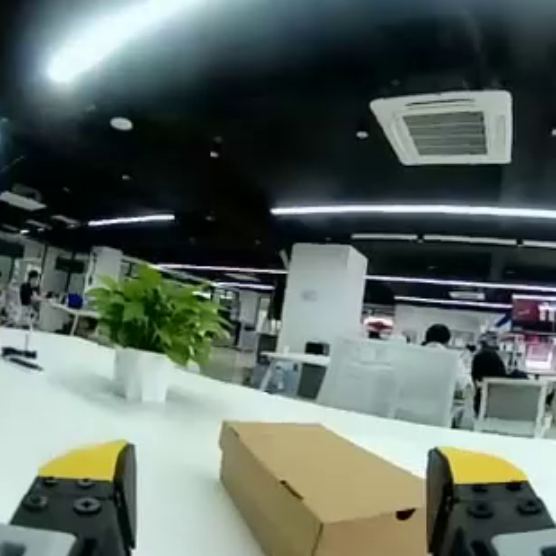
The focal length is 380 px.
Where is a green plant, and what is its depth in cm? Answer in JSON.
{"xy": [150, 313], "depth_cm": 85.1}
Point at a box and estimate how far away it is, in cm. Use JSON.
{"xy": [337, 515], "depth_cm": 24.3}
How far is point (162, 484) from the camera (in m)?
0.44
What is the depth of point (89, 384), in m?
0.90
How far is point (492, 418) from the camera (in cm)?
195.2
